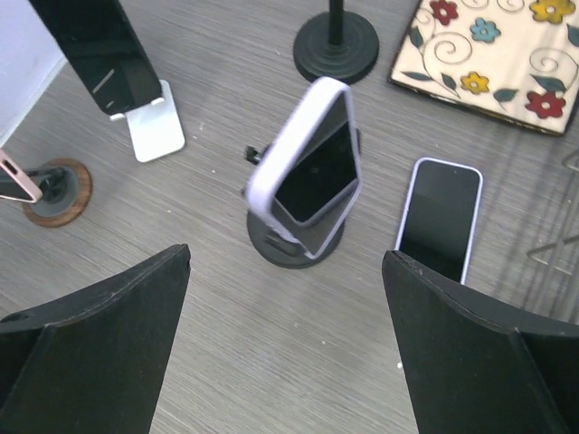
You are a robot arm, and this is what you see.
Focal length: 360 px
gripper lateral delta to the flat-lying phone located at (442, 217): Right by 16.9 cm
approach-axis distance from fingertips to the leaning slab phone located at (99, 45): 28.5 cm
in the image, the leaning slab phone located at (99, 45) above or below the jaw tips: Above
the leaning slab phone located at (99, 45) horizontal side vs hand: Left
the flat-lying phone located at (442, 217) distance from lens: 38.8 cm
